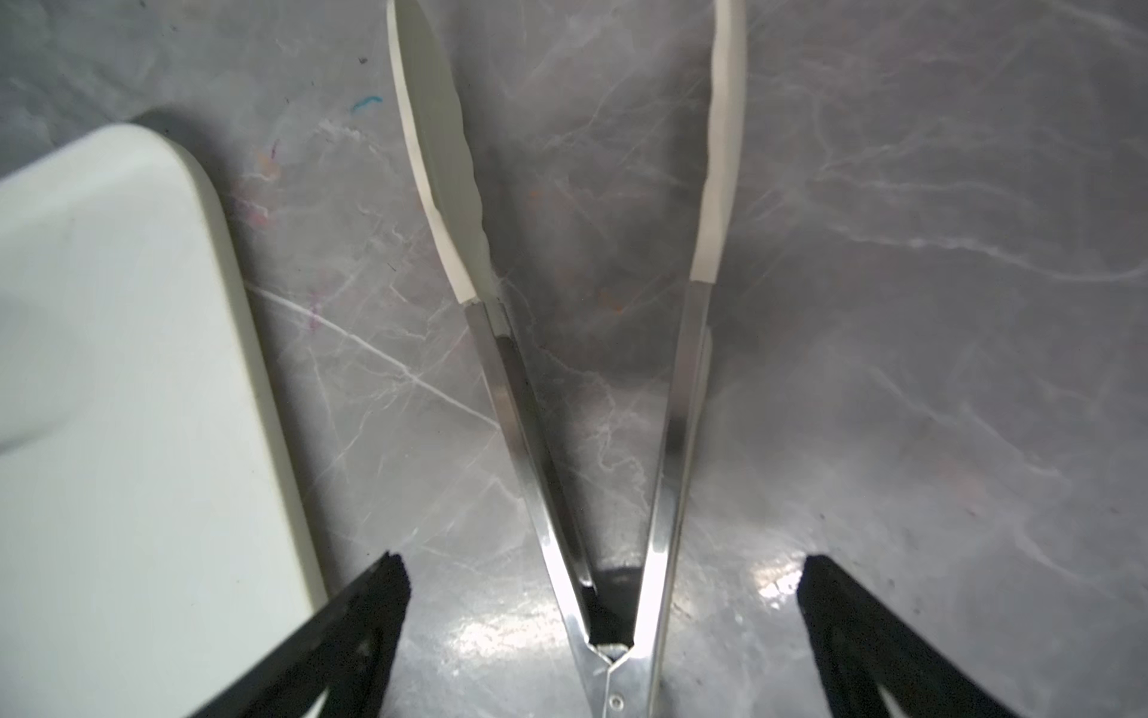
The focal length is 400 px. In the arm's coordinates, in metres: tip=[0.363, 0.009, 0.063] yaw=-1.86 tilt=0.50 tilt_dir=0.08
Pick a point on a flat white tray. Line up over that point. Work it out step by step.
Flat white tray: pixel (124, 373)
Where the gripper would land: (623, 499)
Offset right in the image ~ -0.208 m
Offset up in the image ~ 0.040 m
Image right, in the arm's axes = (cos(yaw), sin(yaw)) = (cos(-1.86), sin(-1.86)) = (-0.285, -0.958)
Image up, in the arm's axes = (-sin(yaw), cos(yaw)) = (0.958, -0.285)
Move = offset right * image right + offset up * image up = -0.208 * (-0.285, -0.958) + 0.040 * (0.958, -0.285) = (0.098, 0.188) m
Target = tip + move = (0.363, 0.009) + (0.098, 0.188) = (0.461, 0.197) m
Distance to move = sqrt(0.098**2 + 0.188**2) = 0.212 m
Already lined up (within 0.02 m)? 0.212 >= 0.02, so no
